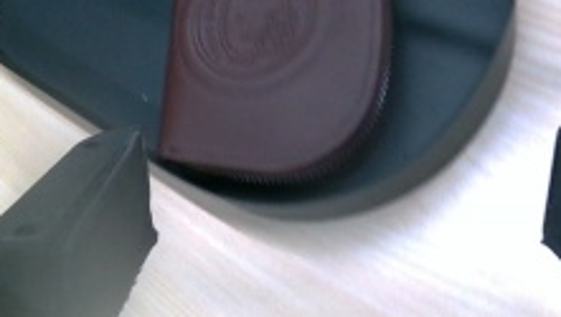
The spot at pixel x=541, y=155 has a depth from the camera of 176 millimetres.
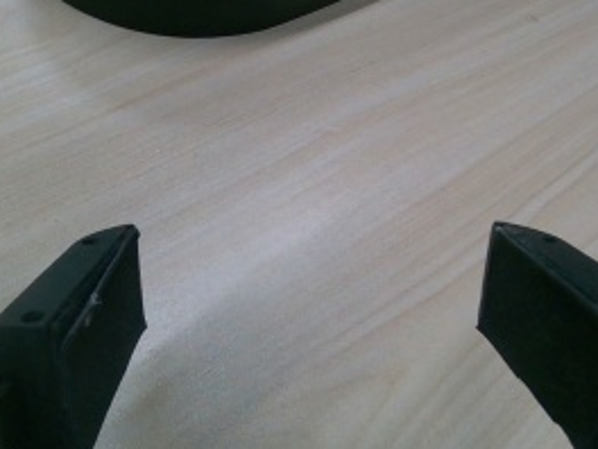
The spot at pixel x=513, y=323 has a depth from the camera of 92 millimetres.
